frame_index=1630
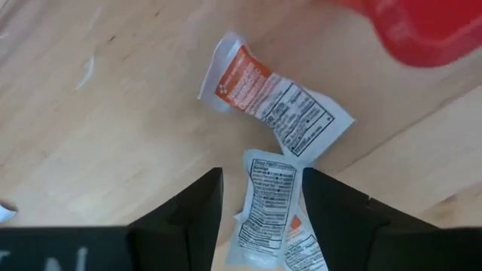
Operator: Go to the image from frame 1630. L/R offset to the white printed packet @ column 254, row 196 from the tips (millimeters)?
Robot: left by 4 mm
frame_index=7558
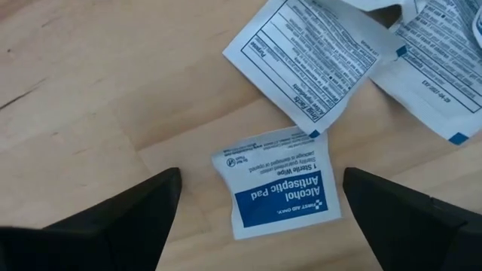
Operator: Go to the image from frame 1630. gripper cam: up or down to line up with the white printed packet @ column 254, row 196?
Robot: down
